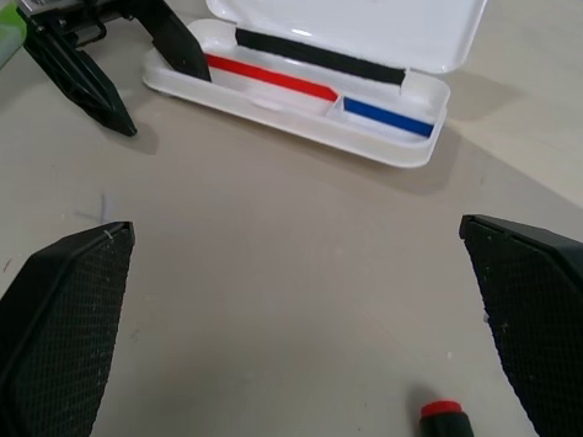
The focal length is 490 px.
Of the surface at [117, 307] and the surface at [203, 20], the one farther from the camera is the surface at [203, 20].
The z-distance from the camera to the surface at [357, 404] is 20.1 centimeters.
Checking the surface at [46, 37] against the surface at [434, 393], the one with less depth is the surface at [434, 393].
The scene depth at the surface at [153, 139] is 29.1 centimeters.
